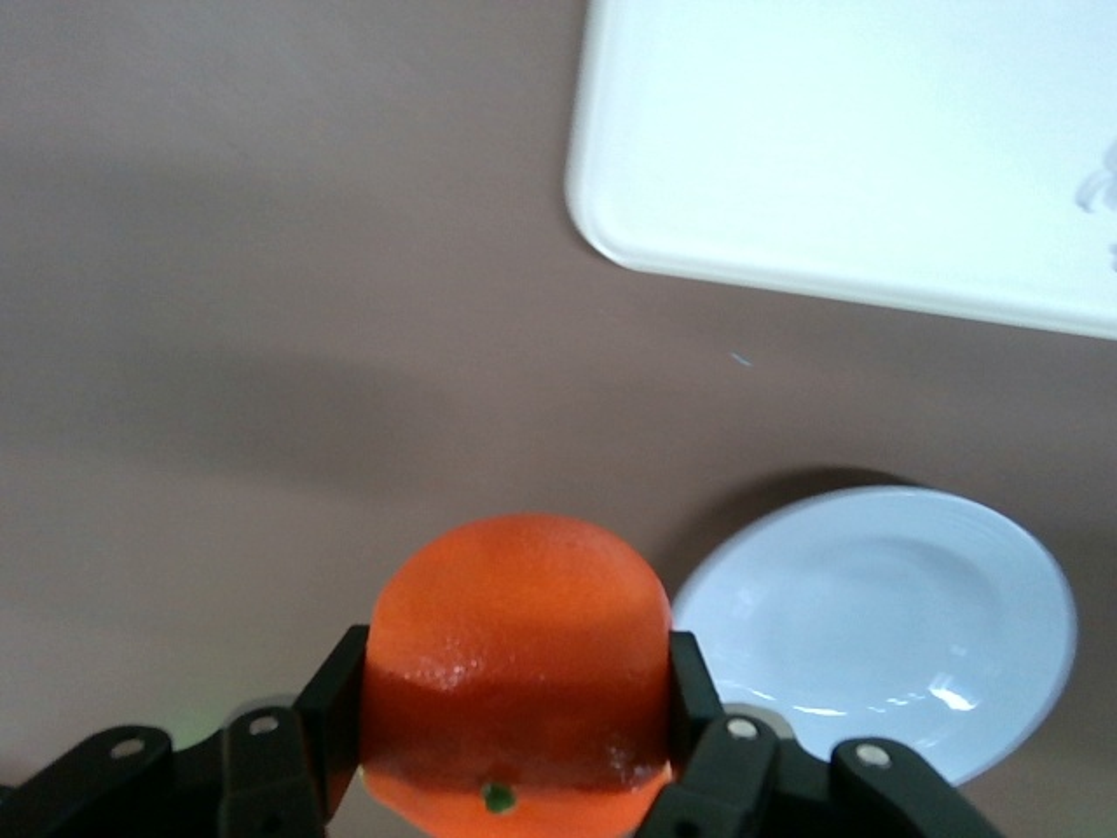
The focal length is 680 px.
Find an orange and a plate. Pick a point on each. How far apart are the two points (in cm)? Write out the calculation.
Orange: at (513, 693), depth ≈ 12.2 cm
Plate: at (890, 611), depth ≈ 38.0 cm
Difference in the image plane ≈ 20.2 cm
Depth difference = 38.0 - 12.2 = 25.8 cm
Straight-line distance = √(difference in the image plane² + depth difference²) = √(20.2² + 25.8²) = 32.8 cm
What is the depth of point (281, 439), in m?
0.36
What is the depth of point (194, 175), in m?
0.32
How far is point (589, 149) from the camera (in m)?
0.30
